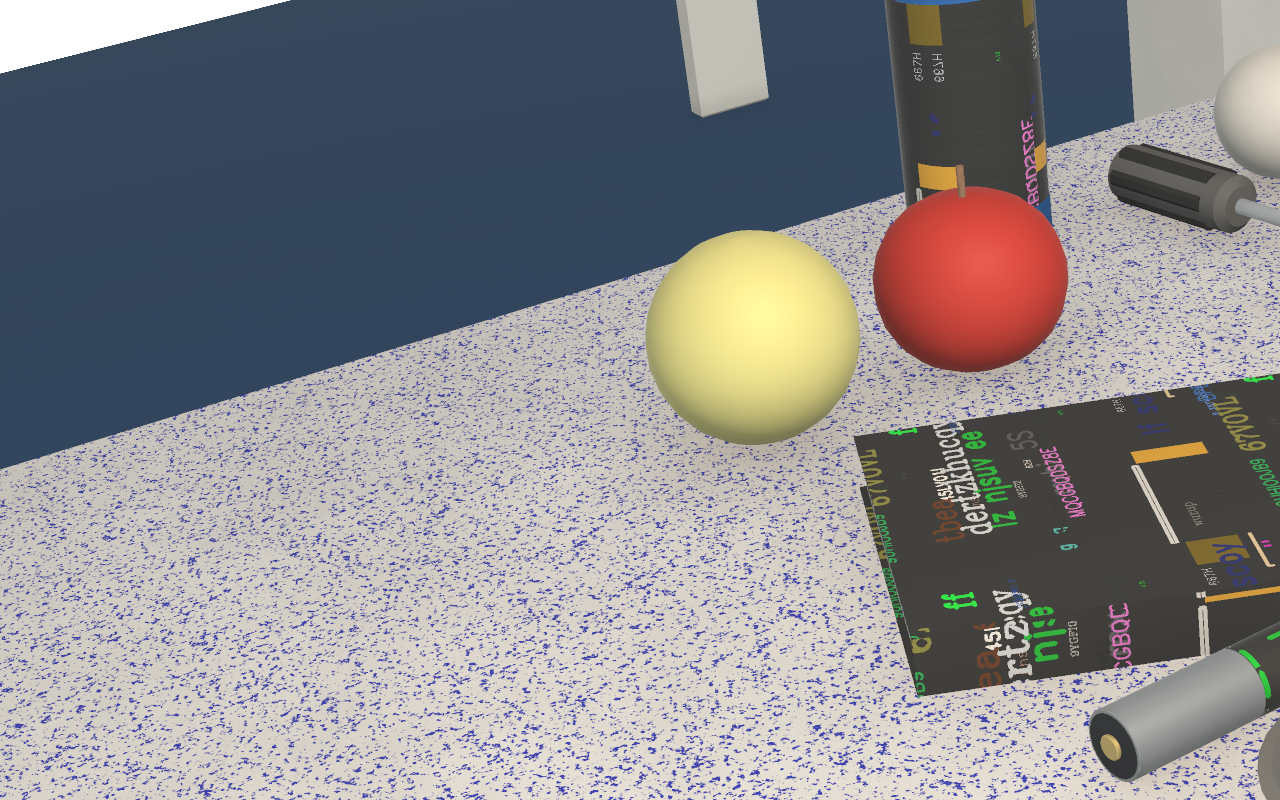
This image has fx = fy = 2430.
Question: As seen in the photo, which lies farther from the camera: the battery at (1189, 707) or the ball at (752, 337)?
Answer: the ball

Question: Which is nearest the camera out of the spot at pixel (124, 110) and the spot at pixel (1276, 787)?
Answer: the spot at pixel (1276, 787)

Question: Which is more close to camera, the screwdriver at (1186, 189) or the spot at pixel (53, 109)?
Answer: the screwdriver at (1186, 189)

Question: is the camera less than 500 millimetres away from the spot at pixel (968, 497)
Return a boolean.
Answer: false

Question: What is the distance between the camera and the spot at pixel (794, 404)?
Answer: about 733 millimetres

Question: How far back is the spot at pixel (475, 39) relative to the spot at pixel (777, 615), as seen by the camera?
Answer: about 4038 millimetres

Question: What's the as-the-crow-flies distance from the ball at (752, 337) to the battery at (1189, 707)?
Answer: about 203 millimetres

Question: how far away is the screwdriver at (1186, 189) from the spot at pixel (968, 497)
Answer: about 241 millimetres

